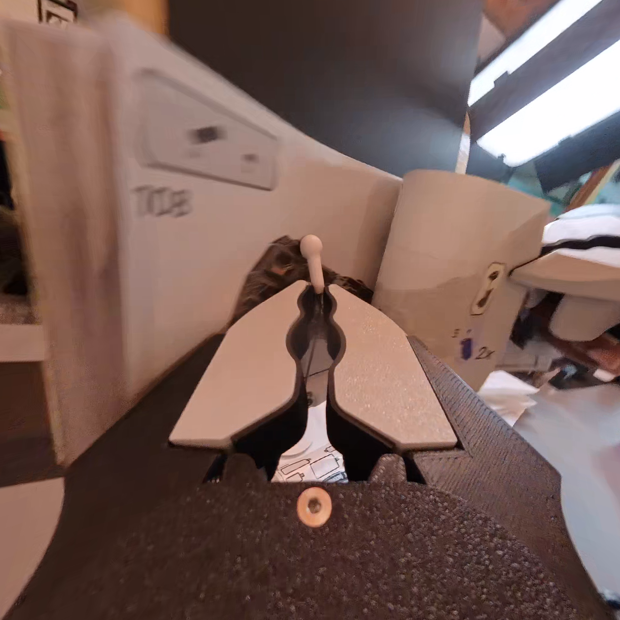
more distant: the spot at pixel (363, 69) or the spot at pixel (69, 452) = the spot at pixel (363, 69)
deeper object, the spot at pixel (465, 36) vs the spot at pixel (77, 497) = the spot at pixel (465, 36)
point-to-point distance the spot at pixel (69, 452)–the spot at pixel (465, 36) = 14.5 in
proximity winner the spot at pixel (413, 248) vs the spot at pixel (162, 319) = the spot at pixel (162, 319)
